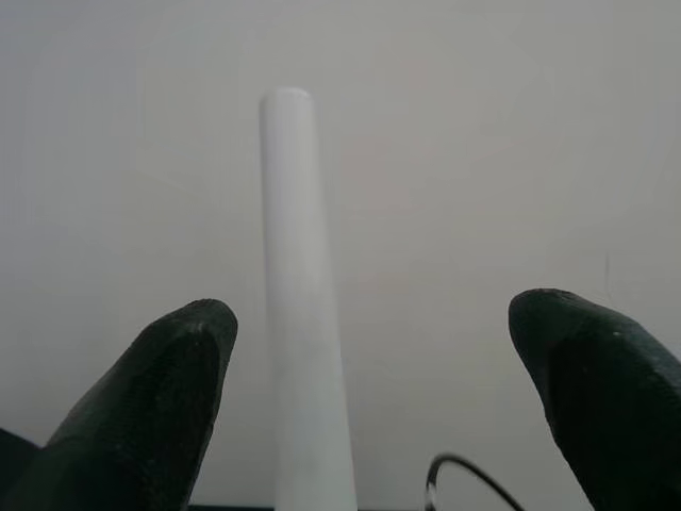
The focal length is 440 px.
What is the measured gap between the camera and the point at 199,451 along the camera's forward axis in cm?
7.4

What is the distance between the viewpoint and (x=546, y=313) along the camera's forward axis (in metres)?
0.084

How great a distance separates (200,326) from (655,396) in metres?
0.072

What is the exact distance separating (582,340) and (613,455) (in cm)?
1.8

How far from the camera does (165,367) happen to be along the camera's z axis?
6.9 cm

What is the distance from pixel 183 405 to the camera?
0.069 m

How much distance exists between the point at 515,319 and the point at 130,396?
0.251 feet

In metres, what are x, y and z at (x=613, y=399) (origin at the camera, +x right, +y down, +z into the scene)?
(0.042, 0.022, 0.067)

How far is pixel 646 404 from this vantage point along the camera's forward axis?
6.1 cm

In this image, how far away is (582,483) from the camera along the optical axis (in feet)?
0.242

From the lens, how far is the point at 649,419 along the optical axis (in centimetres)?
6.1

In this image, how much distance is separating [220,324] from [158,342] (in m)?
0.017

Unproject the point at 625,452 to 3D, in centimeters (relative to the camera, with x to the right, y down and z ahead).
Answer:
(4.2, 3.0, 6.4)

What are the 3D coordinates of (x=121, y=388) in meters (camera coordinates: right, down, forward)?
(-0.033, 0.020, 0.065)

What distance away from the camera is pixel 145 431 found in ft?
0.201

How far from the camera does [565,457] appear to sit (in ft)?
0.257
